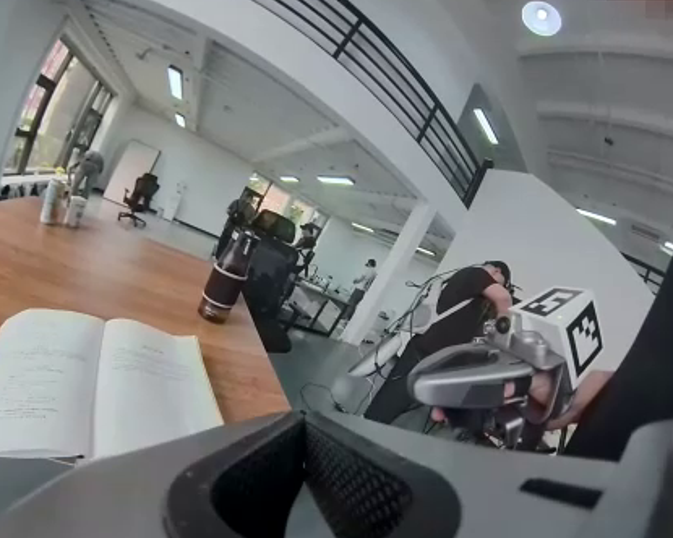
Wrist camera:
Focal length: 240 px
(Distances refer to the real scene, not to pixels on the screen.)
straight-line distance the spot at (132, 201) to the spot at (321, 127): 3.8 metres
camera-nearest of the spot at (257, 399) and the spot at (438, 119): The spot at (257, 399)
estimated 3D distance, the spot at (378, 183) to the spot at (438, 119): 1.5 metres
